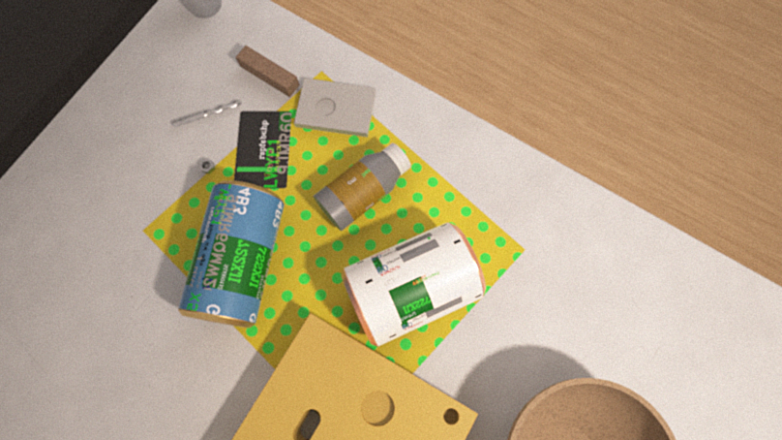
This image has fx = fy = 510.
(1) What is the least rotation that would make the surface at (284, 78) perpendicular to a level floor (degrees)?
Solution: 90
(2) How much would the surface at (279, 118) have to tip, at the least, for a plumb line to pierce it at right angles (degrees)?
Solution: 0
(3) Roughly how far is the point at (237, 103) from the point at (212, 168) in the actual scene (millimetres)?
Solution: 76
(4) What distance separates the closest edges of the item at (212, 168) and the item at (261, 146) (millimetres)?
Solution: 20
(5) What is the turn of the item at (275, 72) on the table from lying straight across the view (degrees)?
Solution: 34
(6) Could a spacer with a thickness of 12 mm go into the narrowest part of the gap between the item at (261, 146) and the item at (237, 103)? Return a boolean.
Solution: False
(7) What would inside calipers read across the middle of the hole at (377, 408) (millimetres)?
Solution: 29
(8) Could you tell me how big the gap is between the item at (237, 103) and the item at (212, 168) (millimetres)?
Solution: 47
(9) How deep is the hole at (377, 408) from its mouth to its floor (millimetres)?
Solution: 7
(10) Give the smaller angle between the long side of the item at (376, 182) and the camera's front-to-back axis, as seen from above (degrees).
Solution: 53
